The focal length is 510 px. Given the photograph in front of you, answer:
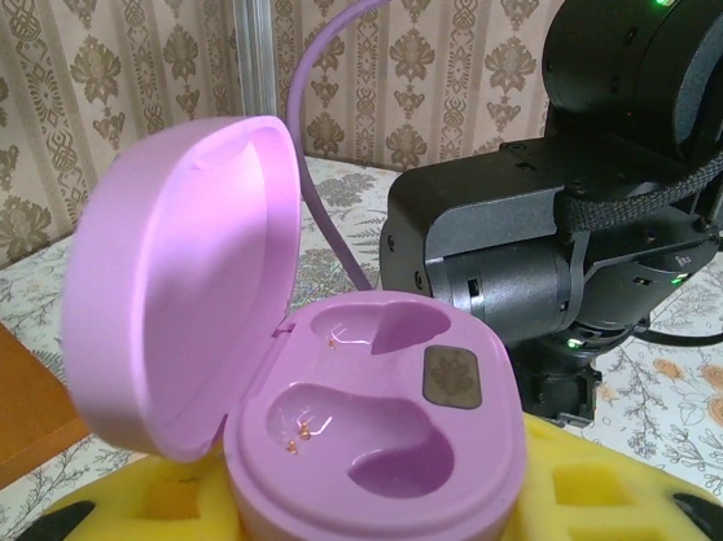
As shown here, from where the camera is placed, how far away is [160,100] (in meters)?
0.666

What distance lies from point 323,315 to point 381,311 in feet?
0.038

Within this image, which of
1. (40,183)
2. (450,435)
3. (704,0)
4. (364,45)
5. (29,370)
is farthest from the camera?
(364,45)

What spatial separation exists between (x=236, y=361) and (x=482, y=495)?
44 mm

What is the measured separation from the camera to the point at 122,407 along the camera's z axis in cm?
4.9

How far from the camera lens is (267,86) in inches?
32.37

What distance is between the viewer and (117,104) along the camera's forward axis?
60.5 cm

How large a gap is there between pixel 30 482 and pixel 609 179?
0.352 metres

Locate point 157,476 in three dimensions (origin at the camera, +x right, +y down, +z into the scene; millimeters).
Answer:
(-27, 27, 68)

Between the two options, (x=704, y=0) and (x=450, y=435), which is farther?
(x=704, y=0)

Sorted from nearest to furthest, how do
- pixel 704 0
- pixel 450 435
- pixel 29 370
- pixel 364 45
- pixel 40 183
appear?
pixel 450 435 < pixel 704 0 < pixel 29 370 < pixel 40 183 < pixel 364 45

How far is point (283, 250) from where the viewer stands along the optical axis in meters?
0.097

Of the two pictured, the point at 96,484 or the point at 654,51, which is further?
the point at 654,51

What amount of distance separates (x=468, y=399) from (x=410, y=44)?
0.729 metres

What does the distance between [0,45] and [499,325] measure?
54.2cm

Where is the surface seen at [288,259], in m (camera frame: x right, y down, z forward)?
(-0.014, -0.002, 0.098)

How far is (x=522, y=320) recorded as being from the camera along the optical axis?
6.91 inches

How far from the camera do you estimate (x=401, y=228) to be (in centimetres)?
17.7

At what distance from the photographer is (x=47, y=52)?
20.24 inches

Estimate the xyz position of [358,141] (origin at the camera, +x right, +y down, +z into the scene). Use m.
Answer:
(-0.005, -0.211, 0.820)

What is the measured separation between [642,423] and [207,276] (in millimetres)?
365

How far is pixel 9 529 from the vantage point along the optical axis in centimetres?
28.2
